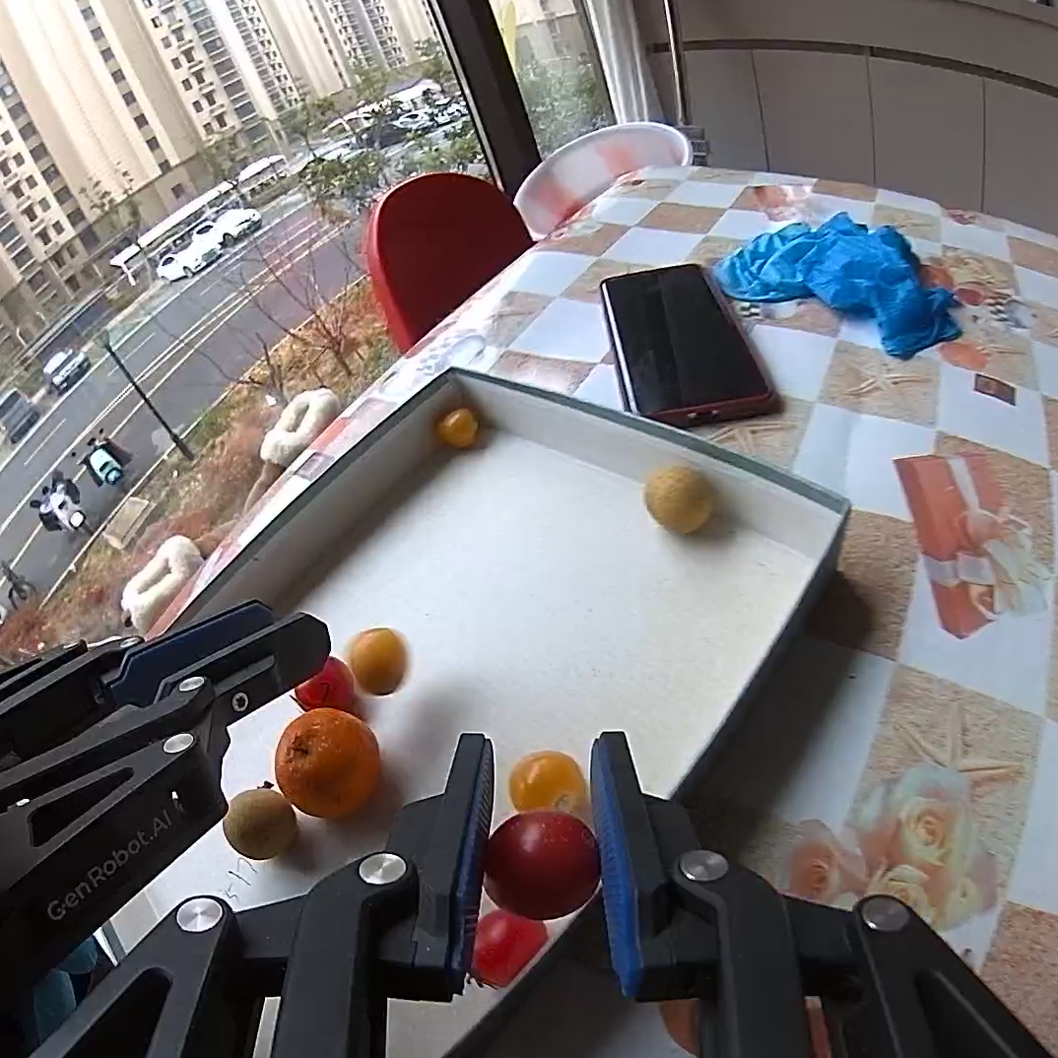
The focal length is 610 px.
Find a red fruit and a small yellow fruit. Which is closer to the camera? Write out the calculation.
Red fruit: pixel (544, 868), depth ≈ 10.0 cm
Small yellow fruit: pixel (681, 499), depth ≈ 21.8 cm
Compare the depths: 10.0 < 21.8
Closer to the camera: red fruit
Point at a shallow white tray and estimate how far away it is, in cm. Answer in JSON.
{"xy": [550, 615], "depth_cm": 22.7}
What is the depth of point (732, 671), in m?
0.196
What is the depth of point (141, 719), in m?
0.110
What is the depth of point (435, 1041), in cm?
14.6
